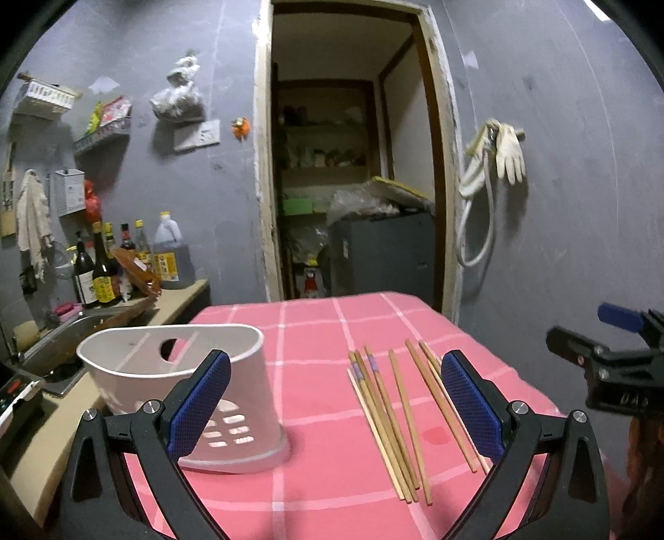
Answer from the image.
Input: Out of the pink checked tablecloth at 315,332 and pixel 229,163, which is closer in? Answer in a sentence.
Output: Looking at the pink checked tablecloth at 315,332 and pixel 229,163, what sits nearer the lens is the pink checked tablecloth at 315,332.
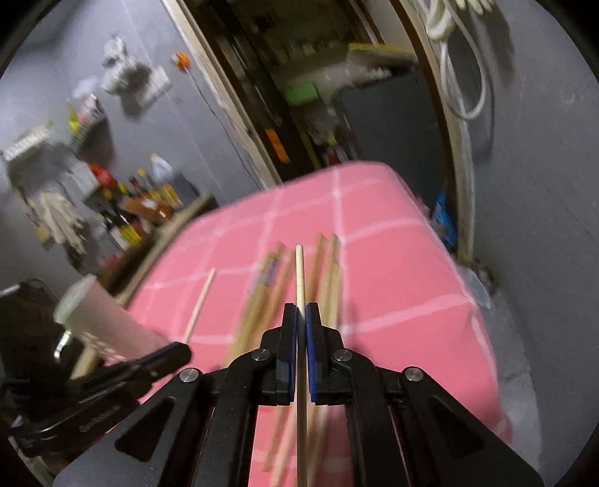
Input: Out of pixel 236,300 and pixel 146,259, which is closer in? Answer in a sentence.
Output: Looking at pixel 236,300 and pixel 146,259, what sits nearer the lens is pixel 236,300.
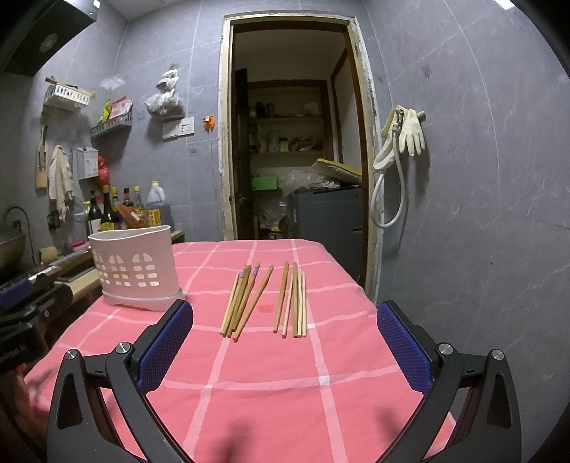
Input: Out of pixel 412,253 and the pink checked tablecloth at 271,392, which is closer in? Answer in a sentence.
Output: Looking at pixel 412,253 and the pink checked tablecloth at 271,392, what sits nearer the lens is the pink checked tablecloth at 271,392.
